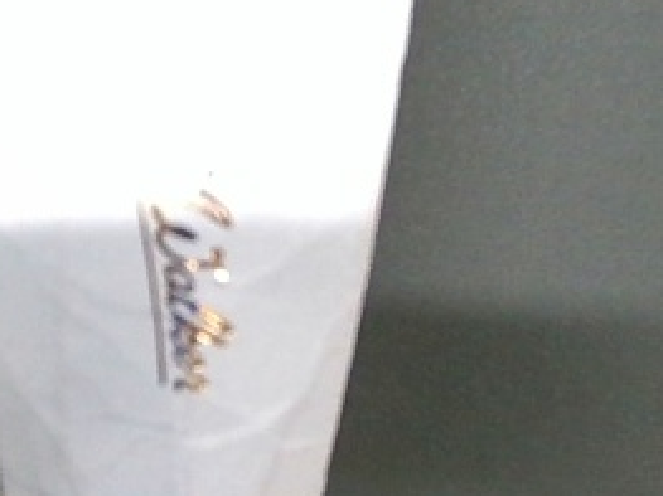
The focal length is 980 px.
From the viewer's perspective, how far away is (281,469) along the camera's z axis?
86 mm

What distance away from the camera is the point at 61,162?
78 millimetres

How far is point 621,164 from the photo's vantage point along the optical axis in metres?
0.17

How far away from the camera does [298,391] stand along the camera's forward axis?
85 mm

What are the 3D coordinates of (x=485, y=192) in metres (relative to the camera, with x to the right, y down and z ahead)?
(0.026, -0.009, 0.171)

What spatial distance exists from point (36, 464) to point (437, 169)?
100mm

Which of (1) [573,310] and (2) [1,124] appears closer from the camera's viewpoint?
(2) [1,124]

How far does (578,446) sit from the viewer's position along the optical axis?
18.2 cm

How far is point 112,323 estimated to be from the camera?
0.263ft

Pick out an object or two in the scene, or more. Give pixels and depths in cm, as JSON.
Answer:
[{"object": "box", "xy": [170, 358], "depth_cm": 8.1}]

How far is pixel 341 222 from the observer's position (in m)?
0.08

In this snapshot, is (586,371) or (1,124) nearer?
(1,124)

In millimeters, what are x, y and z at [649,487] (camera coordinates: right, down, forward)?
(59, 45, 185)

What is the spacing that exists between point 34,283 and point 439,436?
0.368ft

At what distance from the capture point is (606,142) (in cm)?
17.1

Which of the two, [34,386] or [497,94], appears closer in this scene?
[34,386]

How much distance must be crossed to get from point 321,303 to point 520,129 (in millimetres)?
94

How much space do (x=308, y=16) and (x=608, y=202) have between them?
10.7 centimetres
